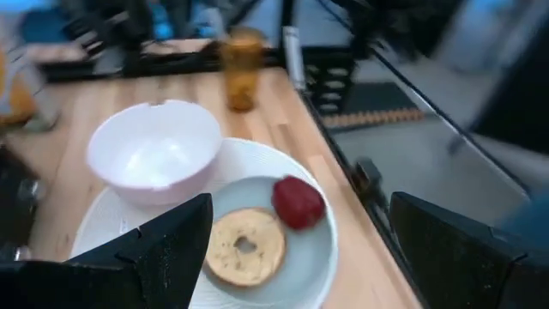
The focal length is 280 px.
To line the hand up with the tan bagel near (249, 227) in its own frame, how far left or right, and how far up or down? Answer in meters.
left: 0.050; down: 0.167
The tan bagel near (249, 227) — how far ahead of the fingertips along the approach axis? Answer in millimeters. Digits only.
233
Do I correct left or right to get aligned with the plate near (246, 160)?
left
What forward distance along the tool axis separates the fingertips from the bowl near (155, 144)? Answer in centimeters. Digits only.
34.4
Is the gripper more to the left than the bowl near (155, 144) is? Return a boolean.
false
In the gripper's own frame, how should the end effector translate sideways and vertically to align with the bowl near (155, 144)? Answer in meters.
left: 0.214; down: 0.082
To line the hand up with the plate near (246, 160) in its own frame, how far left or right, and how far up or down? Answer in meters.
left: 0.067; down: 0.122
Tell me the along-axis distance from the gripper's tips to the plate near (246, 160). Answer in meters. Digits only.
0.380
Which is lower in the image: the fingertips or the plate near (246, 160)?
the fingertips
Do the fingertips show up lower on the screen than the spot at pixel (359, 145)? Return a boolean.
true
